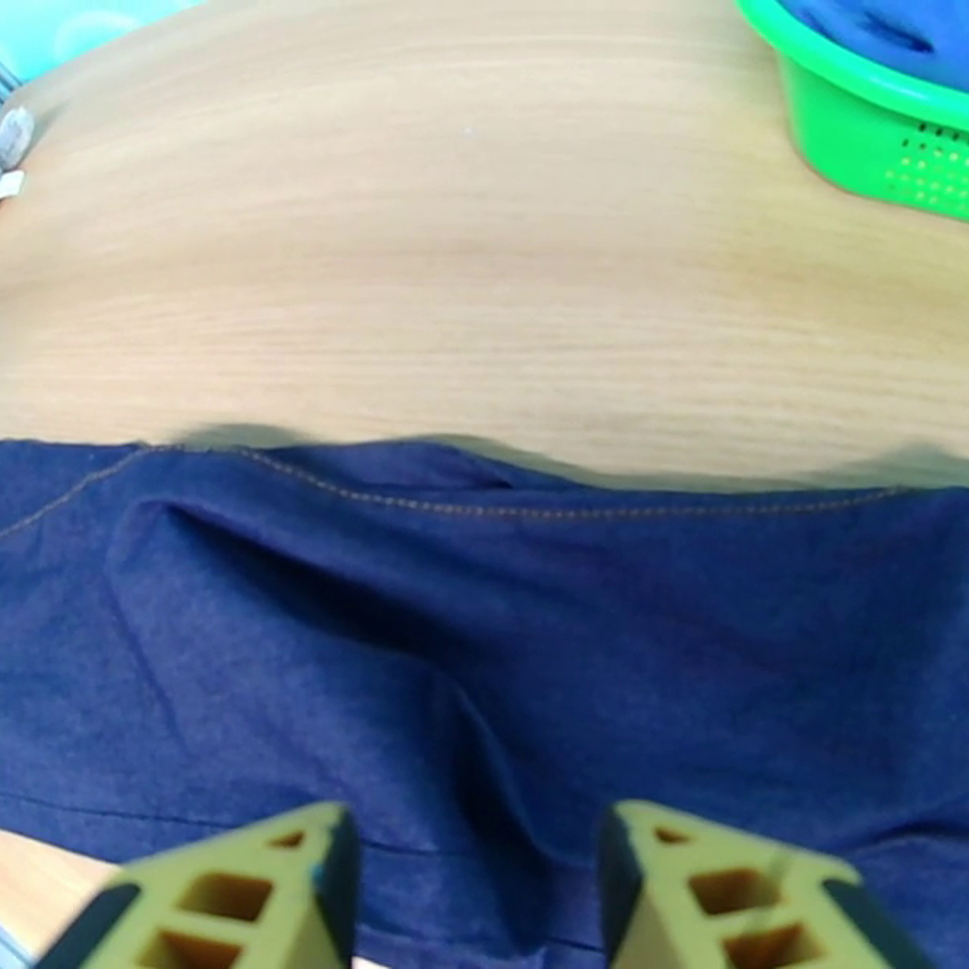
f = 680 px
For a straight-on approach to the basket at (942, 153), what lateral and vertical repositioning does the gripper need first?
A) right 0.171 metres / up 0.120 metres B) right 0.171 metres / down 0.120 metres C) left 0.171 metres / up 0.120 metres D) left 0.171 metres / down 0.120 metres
A
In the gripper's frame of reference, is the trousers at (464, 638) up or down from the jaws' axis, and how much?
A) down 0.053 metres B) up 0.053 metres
A
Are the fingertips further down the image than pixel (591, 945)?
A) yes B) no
B
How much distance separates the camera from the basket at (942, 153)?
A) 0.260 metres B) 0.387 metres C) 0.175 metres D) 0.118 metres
C
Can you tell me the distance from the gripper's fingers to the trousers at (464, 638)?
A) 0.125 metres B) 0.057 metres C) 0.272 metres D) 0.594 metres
A
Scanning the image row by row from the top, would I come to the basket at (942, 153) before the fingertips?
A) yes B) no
A
